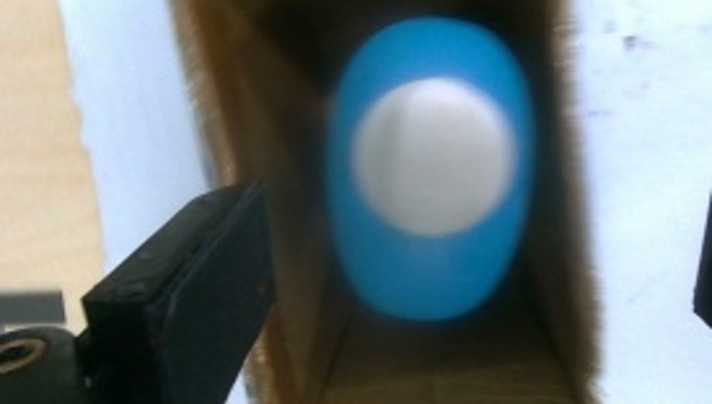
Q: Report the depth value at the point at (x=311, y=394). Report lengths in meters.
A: The depth is 0.185m.
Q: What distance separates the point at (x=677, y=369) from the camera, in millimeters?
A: The camera is 311mm from the point at (x=677, y=369).
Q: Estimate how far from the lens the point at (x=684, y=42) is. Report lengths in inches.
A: Looks like 11.1in.
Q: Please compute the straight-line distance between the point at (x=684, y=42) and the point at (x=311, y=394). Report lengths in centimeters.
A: Looks like 26.1cm.
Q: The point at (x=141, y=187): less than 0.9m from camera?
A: Yes
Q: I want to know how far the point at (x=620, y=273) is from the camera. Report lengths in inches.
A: Roughly 12.0in.
